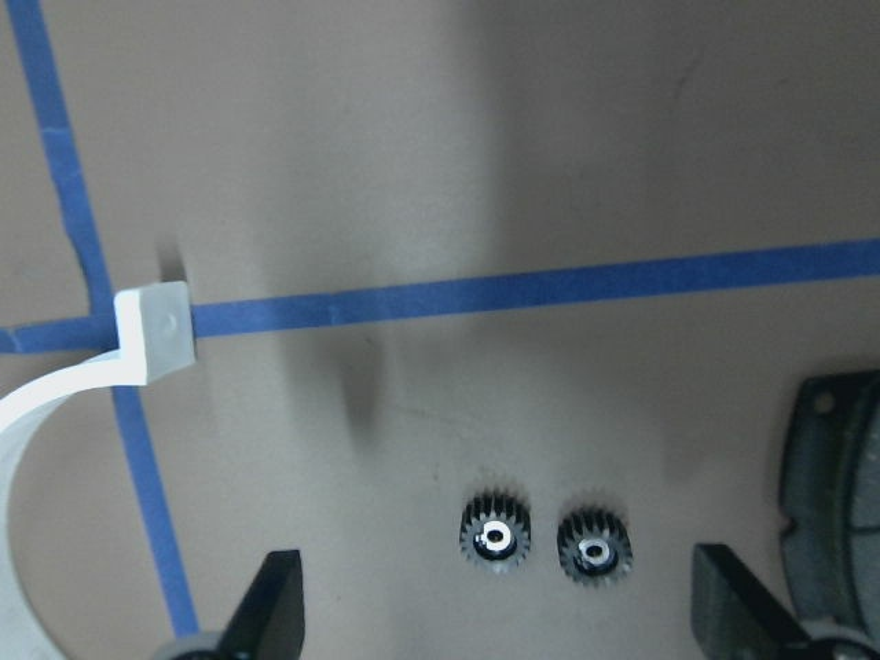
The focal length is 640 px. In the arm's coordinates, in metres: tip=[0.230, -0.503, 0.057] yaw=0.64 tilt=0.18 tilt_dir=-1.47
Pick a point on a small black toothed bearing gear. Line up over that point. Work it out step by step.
Small black toothed bearing gear: at (497, 528)
Spot straight below the gripper: (495, 468)
Gap right in the image ≈ 0.001 m
Gap up in the image ≈ -0.019 m
Image right, in the arm's axes = (cos(yaw), sin(yaw)) = (cos(0.64), sin(0.64)) = (0.802, 0.597)
Image up, in the arm's axes = (-sin(yaw), cos(yaw)) = (-0.597, 0.802)
Move = gap right × image right + gap up × image up = 0.001 × (0.802, 0.597) + (-0.019) × (-0.597, 0.802) = (0.012, -0.015) m
Goal = tip + move = (0.230, -0.503) + (0.012, -0.015) = (0.242, -0.518) m
Distance to move = √(0.012² + (-0.015)²) = 0.019 m
Already lined up (within 0.02 m)? 0.019 < 0.02, so yes
